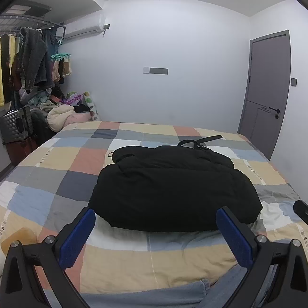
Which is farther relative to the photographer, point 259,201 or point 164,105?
point 164,105

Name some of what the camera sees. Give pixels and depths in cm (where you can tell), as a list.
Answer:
- grey door [267,95]: 130.9 cm
- black belt [201,141]: 98.2 cm
- large black padded garment [174,190]: 36.1 cm
- suitcase [15,123]
- checked quilt [51,190]: 49.0 cm

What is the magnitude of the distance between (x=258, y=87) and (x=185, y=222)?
208.5 centimetres

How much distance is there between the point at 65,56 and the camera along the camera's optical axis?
1408mm

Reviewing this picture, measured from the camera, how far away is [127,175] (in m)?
0.399

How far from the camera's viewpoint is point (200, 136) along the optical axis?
43.19 inches

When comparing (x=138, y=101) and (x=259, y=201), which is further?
(x=138, y=101)

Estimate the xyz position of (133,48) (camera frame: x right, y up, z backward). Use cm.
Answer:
(-29.5, 150.9, -166.8)

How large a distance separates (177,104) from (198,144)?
1.310 metres

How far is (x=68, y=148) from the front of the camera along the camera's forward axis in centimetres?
81.7

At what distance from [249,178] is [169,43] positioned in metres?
1.970

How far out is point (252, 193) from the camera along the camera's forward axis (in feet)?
1.295

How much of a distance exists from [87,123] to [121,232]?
1137 millimetres

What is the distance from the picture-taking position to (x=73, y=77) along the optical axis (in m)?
1.835

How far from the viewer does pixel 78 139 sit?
94.4cm

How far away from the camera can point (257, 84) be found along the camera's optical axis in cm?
149.2

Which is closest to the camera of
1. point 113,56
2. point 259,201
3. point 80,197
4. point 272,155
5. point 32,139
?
point 259,201

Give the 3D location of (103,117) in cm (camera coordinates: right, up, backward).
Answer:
(-80.0, 59.0, -216.9)
